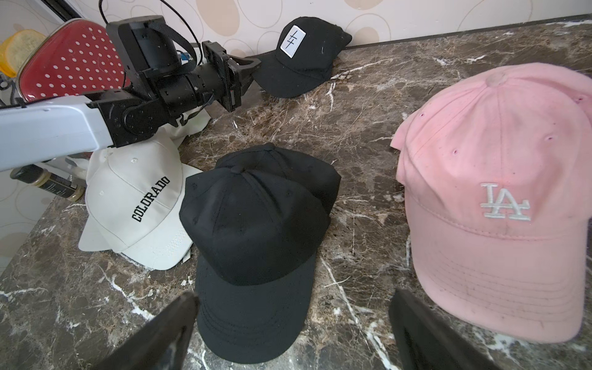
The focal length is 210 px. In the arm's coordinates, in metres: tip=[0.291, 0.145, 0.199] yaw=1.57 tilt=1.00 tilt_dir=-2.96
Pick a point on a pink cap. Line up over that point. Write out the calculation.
Pink cap: pixel (499, 198)
Where the gripper would land: (338, 305)
Offset right in the image ≈ 0.161 m
Offset up in the image ≈ 0.080 m
Image right, in the arm's axes = (cos(yaw), sin(yaw)) = (cos(1.57), sin(1.57)) = (0.001, 1.000)
Image up, in the arm's axes = (-sin(yaw), cos(yaw)) = (-1.000, 0.001)
Move = offset right × image right + offset up × image up = 0.161 × (0.001, 1.000) + 0.080 × (-1.000, 0.001) = (-0.080, 0.161) m
Target = tip + move = (0.291, 0.145) + (-0.080, 0.161) = (0.211, 0.306) m
Distance to move = √((-0.080)² + 0.161²) = 0.180 m
Lined up to begin with (within 0.02 m)? 0.180 ≥ 0.02, so no
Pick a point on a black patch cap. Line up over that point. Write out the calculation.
Black patch cap: pixel (301, 61)
Where the gripper would land: (338, 305)
Offset right in the image ≈ -0.029 m
Offset up in the image ≈ 0.389 m
Image right, in the arm's axes = (cos(yaw), sin(yaw)) = (cos(1.57), sin(1.57)) = (0.001, 1.000)
Image up, in the arm's axes = (-sin(yaw), cos(yaw)) = (-1.000, 0.001)
Move = offset right × image right + offset up × image up = -0.029 × (0.001, 1.000) + 0.389 × (-1.000, 0.001) = (-0.389, -0.029) m
Target = tip + move = (0.291, 0.145) + (-0.389, -0.029) = (-0.098, 0.116) m
Distance to move = √((-0.389)² + (-0.029)²) = 0.390 m
Lined up to begin with (within 0.02 m)? 0.390 ≥ 0.02, so no
